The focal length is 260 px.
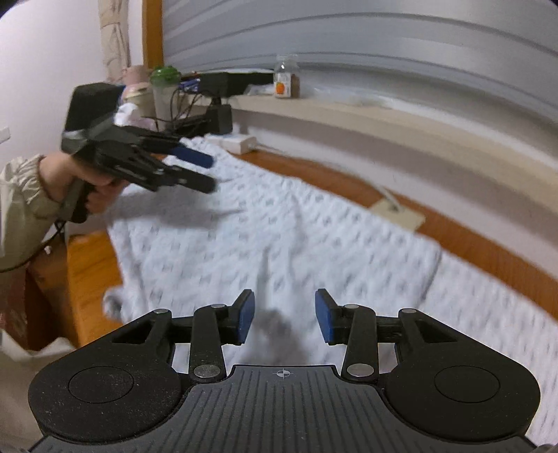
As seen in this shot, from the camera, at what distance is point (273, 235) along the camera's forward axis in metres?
0.265

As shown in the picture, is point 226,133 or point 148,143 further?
point 226,133

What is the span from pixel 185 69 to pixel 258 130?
55.8 centimetres

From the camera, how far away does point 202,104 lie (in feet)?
2.003

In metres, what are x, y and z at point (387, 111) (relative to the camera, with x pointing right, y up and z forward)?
(0.173, 0.209, 0.379)

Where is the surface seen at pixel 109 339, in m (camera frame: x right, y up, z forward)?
(-0.054, -0.032, 0.062)

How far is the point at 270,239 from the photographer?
25.9cm

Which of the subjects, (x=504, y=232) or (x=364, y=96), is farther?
(x=364, y=96)

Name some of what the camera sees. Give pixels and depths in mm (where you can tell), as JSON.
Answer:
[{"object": "small jar", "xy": [287, 81], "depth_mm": 460}, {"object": "green-lidded bottle", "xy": [164, 91], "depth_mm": 598}, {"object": "low ledge", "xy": [384, 118], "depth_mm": 336}, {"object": "small cream plate", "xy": [398, 214]}, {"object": "white power strip", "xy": [239, 142], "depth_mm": 516}]

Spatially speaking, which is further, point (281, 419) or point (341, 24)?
point (341, 24)

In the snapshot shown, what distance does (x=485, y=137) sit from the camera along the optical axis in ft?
1.049

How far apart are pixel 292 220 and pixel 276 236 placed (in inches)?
1.37

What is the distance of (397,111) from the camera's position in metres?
0.389

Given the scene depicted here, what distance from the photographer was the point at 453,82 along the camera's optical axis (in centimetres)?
30.3

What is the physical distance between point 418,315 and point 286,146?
1.675 ft

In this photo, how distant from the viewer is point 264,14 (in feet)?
1.543

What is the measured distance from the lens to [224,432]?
38mm

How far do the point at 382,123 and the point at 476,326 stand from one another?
29.0 cm
